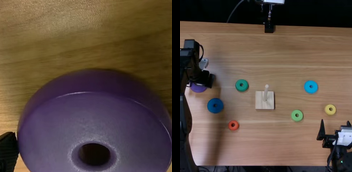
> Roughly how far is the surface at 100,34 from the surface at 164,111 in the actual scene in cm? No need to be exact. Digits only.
4
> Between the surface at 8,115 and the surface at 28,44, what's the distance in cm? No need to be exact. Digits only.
4
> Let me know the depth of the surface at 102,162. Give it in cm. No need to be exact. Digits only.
9
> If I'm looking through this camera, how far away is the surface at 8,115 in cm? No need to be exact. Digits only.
10
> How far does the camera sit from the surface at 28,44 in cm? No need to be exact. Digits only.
8
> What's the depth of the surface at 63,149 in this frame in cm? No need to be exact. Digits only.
8
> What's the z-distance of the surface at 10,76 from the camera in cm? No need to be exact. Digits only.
9
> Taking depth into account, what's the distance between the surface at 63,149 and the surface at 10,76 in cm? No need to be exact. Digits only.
4
